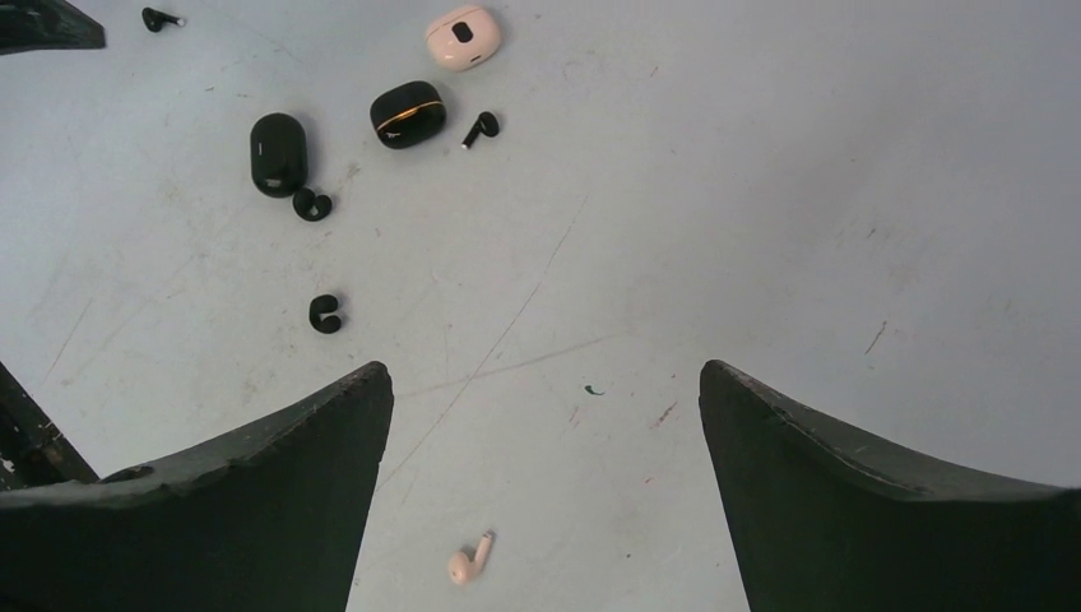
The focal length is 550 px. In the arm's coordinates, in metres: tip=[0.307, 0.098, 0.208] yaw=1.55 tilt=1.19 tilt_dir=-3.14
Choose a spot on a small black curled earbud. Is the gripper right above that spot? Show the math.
Small black curled earbud: at (324, 305)
Spot straight below the gripper: (573, 434)
Offset right in the picture ≈ -0.165 m
Offset up in the picture ≈ 0.087 m
Picture right, in the arm's axes = (cos(yaw), sin(yaw)) = (cos(1.55), sin(1.55)) = (0.021, 1.000)
Picture up, in the arm's axes = (-sin(yaw), cos(yaw)) = (-1.000, 0.021)
Move = offset right * picture right + offset up * picture up = -0.165 * (0.021, 1.000) + 0.087 * (-1.000, 0.021) = (-0.090, -0.163) m
New position = tip + move = (0.307, 0.098) + (-0.090, -0.163) = (0.217, -0.065) m
Length of the move = sqrt((-0.090)^2 + (-0.163)^2) = 0.186 m
Lined up (within 0.02 m)? 0.186 >= 0.02, so no
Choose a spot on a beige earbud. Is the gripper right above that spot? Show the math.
Beige earbud: at (463, 568)
Spot straight below the gripper: (573, 434)
Offset right in the picture ≈ -0.065 m
Offset up in the picture ≈ -0.075 m
Picture right, in the arm's axes = (cos(yaw), sin(yaw)) = (cos(1.55), sin(1.55)) = (0.021, 1.000)
Picture up, in the arm's axes = (-sin(yaw), cos(yaw)) = (-1.000, 0.021)
Move = offset right * picture right + offset up * picture up = -0.065 * (0.021, 1.000) + (-0.075) * (-1.000, 0.021) = (0.074, -0.067) m
New position = tip + move = (0.307, 0.098) + (0.074, -0.067) = (0.381, 0.031) m
Length of the move = sqrt(0.074^2 + (-0.067)^2) = 0.100 m
Lined up (within 0.02 m)? 0.100 >= 0.02, so no
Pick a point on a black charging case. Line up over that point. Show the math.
Black charging case: at (407, 109)
Spot straight below the gripper: (573, 434)
Offset right in the picture ≈ -0.110 m
Offset up in the picture ≈ 0.224 m
Picture right, in the arm's axes = (cos(yaw), sin(yaw)) = (cos(1.55), sin(1.55)) = (0.021, 1.000)
Picture up, in the arm's axes = (-sin(yaw), cos(yaw)) = (-1.000, 0.021)
Move = offset right * picture right + offset up * picture up = -0.110 * (0.021, 1.000) + 0.224 * (-1.000, 0.021) = (-0.226, -0.105) m
New position = tip + move = (0.307, 0.098) + (-0.226, -0.105) = (0.081, -0.007) m
Length of the move = sqrt((-0.226)^2 + (-0.105)^2) = 0.249 m
Lined up to begin with (within 0.02 m)? 0.249 >= 0.02, so no
